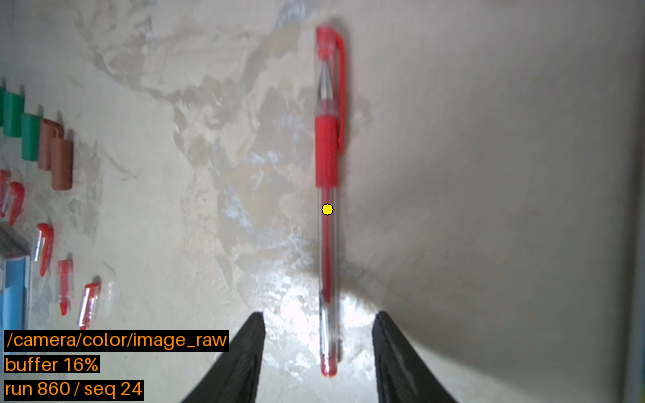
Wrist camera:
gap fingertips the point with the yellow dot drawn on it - 49 millimeters
